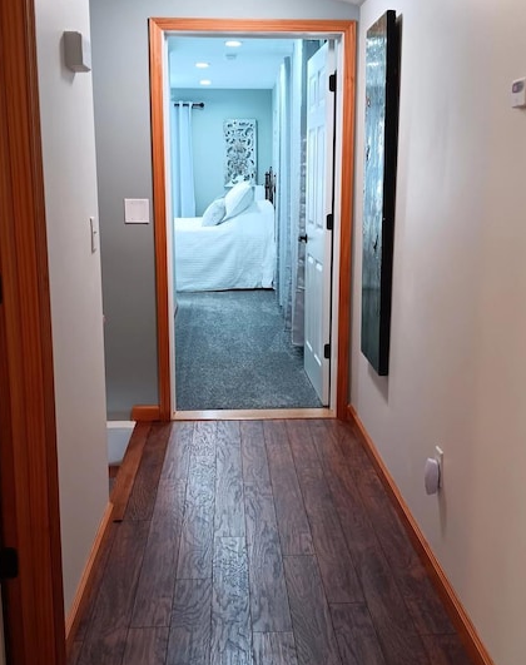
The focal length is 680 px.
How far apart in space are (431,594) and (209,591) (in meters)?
0.72

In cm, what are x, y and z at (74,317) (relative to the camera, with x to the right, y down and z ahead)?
(-58, -5, 208)

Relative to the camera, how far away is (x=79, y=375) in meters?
2.15

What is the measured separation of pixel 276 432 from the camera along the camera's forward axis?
3.56m

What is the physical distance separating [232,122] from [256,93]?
0.53 meters

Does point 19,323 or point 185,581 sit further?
point 185,581

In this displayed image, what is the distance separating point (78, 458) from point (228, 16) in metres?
2.33

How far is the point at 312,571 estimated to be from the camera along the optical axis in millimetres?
2341

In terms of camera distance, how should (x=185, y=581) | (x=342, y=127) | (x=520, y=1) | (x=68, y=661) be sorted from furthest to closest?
(x=342, y=127) → (x=185, y=581) → (x=68, y=661) → (x=520, y=1)

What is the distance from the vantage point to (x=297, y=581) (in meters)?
2.29

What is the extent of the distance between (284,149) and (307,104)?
4.10 feet

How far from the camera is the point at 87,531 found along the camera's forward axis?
90.0 inches

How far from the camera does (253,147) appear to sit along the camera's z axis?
9.61 m

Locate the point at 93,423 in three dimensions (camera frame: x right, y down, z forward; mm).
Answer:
(-588, 315, 2369)

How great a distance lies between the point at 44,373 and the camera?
1714mm

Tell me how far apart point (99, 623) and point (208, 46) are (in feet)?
17.4

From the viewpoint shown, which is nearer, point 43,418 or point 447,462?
point 43,418

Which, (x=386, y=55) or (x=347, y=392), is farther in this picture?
(x=347, y=392)

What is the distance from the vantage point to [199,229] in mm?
7336

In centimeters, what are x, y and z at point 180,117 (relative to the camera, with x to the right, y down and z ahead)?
(-116, -305, 946)

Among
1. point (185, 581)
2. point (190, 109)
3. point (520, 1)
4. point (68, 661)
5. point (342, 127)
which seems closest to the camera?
point (520, 1)

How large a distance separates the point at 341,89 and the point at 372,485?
1.98 m

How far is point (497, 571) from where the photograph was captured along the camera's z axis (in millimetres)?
1763
